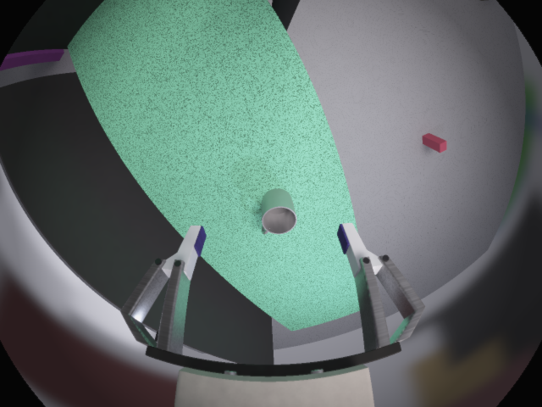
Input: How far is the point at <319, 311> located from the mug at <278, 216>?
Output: 80.8 centimetres
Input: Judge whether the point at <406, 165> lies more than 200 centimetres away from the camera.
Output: no
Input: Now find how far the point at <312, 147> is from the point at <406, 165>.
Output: 131.3 centimetres
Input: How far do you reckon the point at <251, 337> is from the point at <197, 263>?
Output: 59.9 centimetres
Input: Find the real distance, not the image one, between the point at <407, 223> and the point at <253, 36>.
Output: 208.3 centimetres
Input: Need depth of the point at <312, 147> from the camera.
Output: 47.3 centimetres
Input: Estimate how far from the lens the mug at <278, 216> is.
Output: 56.7 centimetres
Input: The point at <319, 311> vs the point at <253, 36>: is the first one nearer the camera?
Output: no
